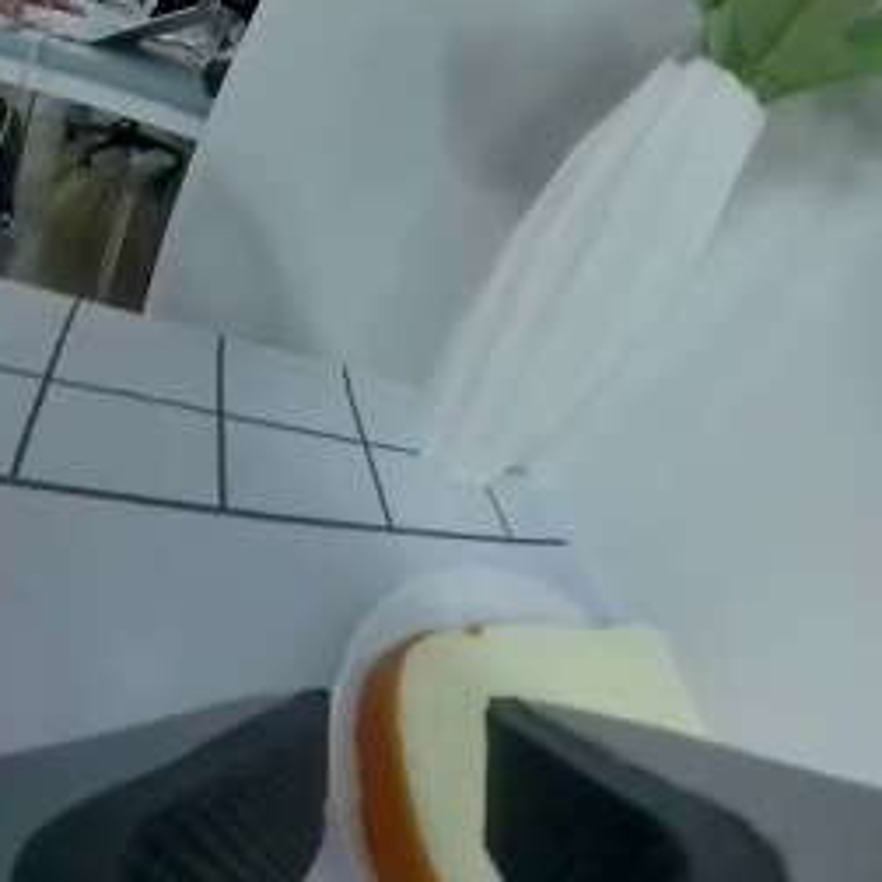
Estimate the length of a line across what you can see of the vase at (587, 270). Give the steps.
Physical size ≈ 7.1 cm
Edges: (519, 222), (656, 320)
Size in the image = √((656 − 519)² + (320 − 222)²) = 168 px
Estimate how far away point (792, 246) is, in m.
0.197
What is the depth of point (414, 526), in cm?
21.4
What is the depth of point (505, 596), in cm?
20.1
